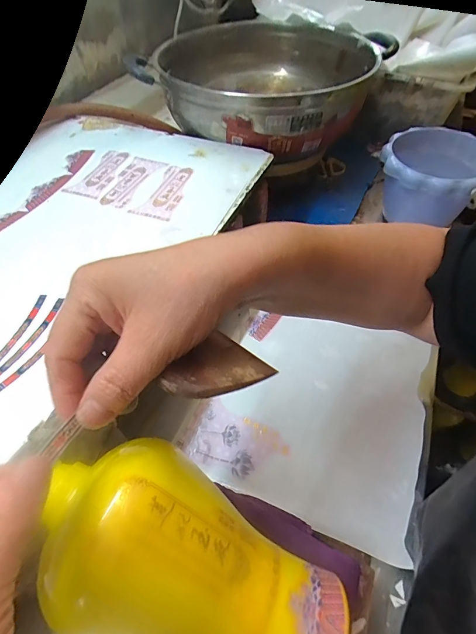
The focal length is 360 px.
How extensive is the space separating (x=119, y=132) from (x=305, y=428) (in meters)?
0.488

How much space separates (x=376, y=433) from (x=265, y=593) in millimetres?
236

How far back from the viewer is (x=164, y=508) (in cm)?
18.7

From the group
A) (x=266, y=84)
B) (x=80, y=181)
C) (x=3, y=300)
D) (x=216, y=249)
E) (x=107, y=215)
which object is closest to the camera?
(x=216, y=249)

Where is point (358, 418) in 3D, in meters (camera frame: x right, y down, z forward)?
(0.133, 0.113, 0.397)

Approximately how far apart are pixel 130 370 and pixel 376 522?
287 mm

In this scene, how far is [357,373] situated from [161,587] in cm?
31.6

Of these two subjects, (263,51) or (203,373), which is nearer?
(203,373)

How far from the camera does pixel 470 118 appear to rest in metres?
1.937

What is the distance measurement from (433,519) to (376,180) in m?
0.575

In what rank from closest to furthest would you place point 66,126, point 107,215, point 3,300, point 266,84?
point 3,300 < point 107,215 < point 66,126 < point 266,84

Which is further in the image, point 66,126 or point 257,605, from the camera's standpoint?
point 66,126

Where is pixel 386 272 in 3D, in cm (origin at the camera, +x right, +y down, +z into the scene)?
(11.0, -3.3, 26.4)

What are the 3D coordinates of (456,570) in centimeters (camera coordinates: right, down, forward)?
(12.8, 14.8, 20.9)

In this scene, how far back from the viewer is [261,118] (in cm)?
45.6

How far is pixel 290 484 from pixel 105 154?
0.478 m

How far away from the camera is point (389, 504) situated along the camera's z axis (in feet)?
1.115

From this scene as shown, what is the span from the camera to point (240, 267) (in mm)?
184

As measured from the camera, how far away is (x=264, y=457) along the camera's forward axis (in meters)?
0.368

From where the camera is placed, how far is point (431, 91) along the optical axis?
70.6 cm

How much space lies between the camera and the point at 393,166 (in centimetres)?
51.1

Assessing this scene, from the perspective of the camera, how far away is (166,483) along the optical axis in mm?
198

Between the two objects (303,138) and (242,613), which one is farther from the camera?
(303,138)
